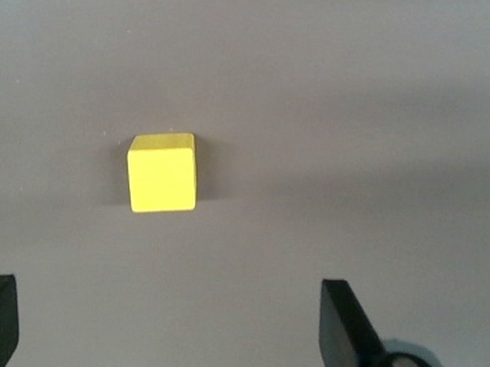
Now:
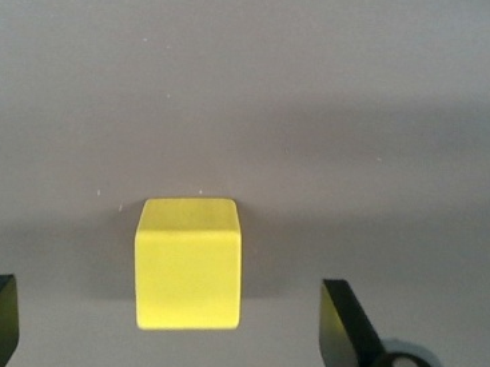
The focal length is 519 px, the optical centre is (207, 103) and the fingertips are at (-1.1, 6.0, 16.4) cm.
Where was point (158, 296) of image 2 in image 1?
[144, 191]
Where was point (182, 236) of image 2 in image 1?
[156, 152]
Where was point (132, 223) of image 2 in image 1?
[126, 150]
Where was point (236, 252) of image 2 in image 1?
[191, 160]
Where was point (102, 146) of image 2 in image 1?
[105, 102]
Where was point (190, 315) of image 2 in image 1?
[165, 202]
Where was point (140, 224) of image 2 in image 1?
[130, 149]
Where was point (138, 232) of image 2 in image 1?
[129, 152]
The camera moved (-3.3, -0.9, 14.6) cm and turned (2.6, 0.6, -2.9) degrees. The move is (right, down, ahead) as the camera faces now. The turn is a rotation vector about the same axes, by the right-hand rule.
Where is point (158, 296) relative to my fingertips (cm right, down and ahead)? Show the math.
In image 1: (144, 191)
Lens distortion: small
Corrected for the turn = (144, 191) rotated by (-2.6, -0.6, 2.9) degrees = (133, 212)
Parallax in y = 212 − 296 = -84 px
Pixels from centre = 212 − 103 = 109 px
Depth = (focal length × move down − pixels from centre × move ahead) ÷ parallax = (519 × (-0.9) − 109 × 14.6) ÷ (-84) = (-467.1 − 1591.4) ÷ (-84) = -2058.5 ÷ (-84) = 24.5 cm
Right of the camera = (x − centre x) × depth ÷ focal length = (158 − 207) × 24.5 ÷ 519 = -2.3 cm
Down from the camera = (y − centre y) × depth ÷ focal length = (296 − 103) × 24.5 ÷ 519 = 9.1 cm
From the fingertips = (right, down, depth) − fingertips = (-2.3, 9.1, 24.5) − (-1.1, 6.0, 16.4) = (-1.2, 3.1, 8.1) cm
Would closing now pinch that exact spot? no
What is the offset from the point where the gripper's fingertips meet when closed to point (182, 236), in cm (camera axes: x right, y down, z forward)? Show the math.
In image 1: (156, 152)
Lens distortion: small
Corrected for the turn = (156, 152) rotated by (-2.6, -0.6, 2.9) degrees = (147, 173)
Parallax in y = 173 − 236 = -63 px
Pixels from centre = 173 − 103 = 70 px
Depth = (focal length × move down − pixels from centre × move ahead) ÷ parallax = (519 × (-0.9) − 70 × 14.6) ÷ (-63) = (-467.1 − 1022) ÷ (-63) = -1489.1 ÷ (-63) = 23.6 cm
Right of the camera = (x − centre x) × depth ÷ focal length = (182 − 207) × 23.6 ÷ 519 = -1.1 cm
Down from the camera = (y − centre y) × depth ÷ focal length = (236 − 103) × 23.6 ÷ 519 = 6.0 cm
From the fingertips = (right, down, depth) − fingertips = (-1.1, 6.0, 23.6) − (-1.1, 6.0, 16.4) = (0.0, 0.0, 7.2) cm
Would closing now pinch that exact spot? no
